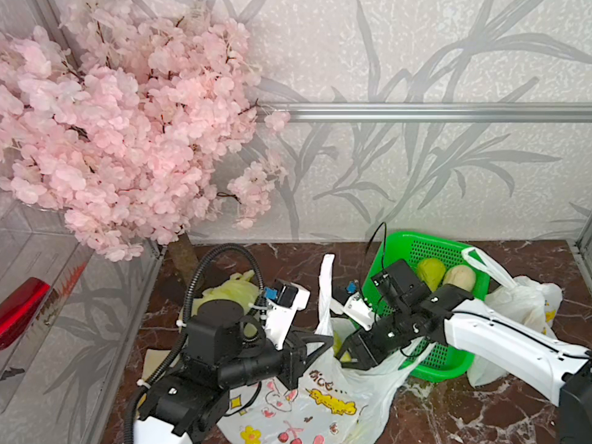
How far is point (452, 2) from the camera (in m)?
0.83
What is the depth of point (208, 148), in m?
0.79
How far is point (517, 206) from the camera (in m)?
1.20
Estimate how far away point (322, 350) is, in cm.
68.9
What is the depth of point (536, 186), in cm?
114.9
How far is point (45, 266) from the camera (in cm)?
76.4
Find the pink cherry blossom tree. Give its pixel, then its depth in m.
(127, 124), 0.646 m
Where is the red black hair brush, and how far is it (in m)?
(35, 300), 0.665 m
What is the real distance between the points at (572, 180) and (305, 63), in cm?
71.1
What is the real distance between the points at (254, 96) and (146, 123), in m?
0.29
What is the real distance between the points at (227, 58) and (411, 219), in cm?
63.5
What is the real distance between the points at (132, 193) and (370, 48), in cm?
52.9
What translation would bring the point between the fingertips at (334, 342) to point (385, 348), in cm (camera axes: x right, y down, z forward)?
8.4, 1.6, 5.0
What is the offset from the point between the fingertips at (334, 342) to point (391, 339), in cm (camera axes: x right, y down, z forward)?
9.3, -0.1, 3.6
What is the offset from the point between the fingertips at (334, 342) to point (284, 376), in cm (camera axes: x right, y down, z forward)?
-6.8, 3.8, -6.9
